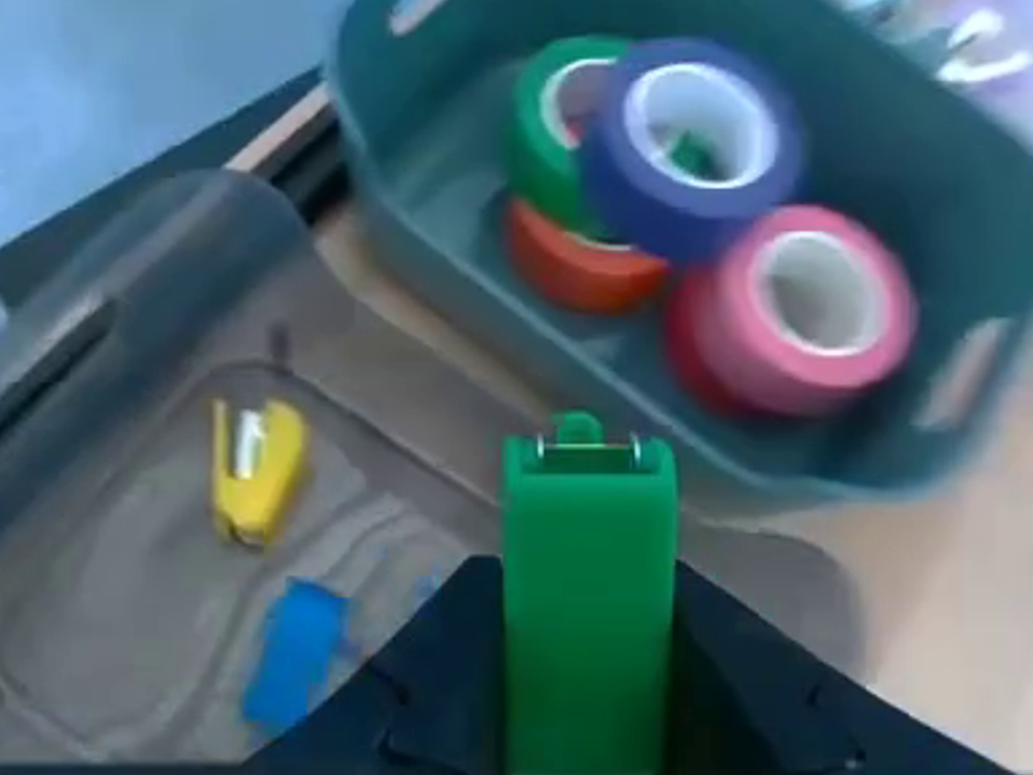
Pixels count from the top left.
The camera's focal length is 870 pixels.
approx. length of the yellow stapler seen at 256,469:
4 centimeters.
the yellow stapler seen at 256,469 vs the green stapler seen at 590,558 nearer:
The green stapler.
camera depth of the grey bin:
24 centimeters.
